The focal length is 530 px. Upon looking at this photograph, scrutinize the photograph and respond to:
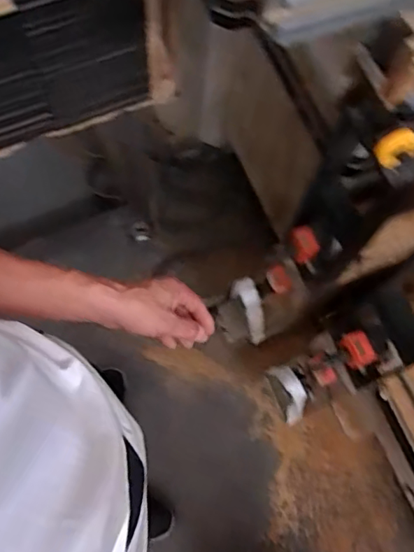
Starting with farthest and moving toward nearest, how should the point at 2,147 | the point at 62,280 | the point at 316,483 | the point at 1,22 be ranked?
the point at 316,483 → the point at 2,147 → the point at 1,22 → the point at 62,280

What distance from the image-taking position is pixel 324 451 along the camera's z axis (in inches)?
59.32

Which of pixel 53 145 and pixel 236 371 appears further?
pixel 53 145

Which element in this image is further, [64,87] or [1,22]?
[64,87]

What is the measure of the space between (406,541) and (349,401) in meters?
0.393

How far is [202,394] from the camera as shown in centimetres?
155.6

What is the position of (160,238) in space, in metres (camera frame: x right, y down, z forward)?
(-0.148, -0.119, 1.685)

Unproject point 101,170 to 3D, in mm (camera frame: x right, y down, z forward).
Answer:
(-366, -363, 1834)

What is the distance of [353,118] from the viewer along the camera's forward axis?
0.756 meters

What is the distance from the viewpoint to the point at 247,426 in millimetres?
1523

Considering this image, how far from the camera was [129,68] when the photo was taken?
90.3 cm

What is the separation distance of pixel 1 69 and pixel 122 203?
97.1 cm

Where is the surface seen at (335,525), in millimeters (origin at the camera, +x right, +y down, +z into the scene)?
(351, 685, 1451)

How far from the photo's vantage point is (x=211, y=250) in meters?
1.701

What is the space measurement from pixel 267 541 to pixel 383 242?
85.3 centimetres

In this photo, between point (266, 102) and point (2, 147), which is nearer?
point (2, 147)

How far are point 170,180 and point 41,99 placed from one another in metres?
0.995

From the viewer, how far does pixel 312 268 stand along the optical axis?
3.513 feet

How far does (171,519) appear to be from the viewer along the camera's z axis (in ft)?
4.675

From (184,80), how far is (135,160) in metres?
0.298

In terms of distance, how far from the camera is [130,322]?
58.6 centimetres

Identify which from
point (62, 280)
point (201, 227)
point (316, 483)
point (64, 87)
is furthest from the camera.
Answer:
point (201, 227)

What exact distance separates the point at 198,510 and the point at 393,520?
0.541m
